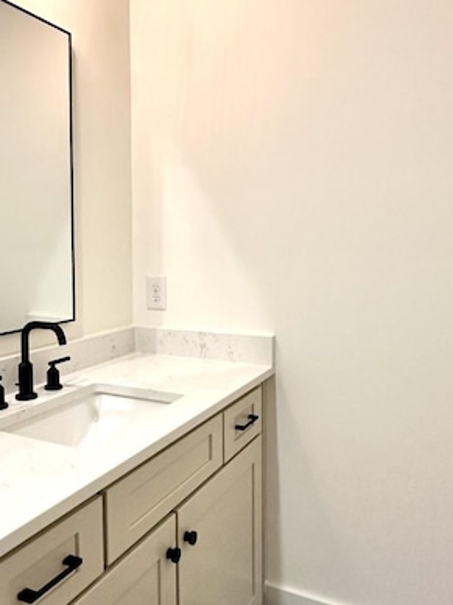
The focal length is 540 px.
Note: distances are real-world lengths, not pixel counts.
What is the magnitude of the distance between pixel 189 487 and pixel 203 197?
3.21 ft

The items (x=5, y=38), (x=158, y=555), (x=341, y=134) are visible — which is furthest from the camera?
(x=341, y=134)

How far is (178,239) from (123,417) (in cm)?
68

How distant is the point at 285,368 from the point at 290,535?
560 millimetres

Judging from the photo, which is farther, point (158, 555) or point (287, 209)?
point (287, 209)

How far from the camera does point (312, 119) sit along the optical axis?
5.60 ft

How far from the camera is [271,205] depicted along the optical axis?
179 centimetres

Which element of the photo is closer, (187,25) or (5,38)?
(5,38)

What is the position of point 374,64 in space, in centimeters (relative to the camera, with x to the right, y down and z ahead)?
(43, -71, 161)

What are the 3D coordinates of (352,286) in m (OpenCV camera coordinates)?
(0.38, -0.06, 1.71)

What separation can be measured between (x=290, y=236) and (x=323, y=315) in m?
0.27

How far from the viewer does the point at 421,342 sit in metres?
1.65

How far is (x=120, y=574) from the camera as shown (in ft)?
3.51

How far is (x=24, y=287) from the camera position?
1556 millimetres

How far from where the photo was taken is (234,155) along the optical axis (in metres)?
1.82

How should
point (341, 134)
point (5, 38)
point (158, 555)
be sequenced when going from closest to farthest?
point (158, 555)
point (5, 38)
point (341, 134)

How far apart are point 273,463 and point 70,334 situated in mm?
799

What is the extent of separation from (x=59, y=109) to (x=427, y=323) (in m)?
1.28

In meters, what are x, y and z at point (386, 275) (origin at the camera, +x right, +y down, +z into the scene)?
(0.47, -0.09, 1.67)

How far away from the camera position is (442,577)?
1700 mm

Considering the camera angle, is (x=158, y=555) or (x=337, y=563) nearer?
(x=158, y=555)

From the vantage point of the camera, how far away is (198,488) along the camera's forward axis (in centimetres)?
138

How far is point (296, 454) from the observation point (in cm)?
184
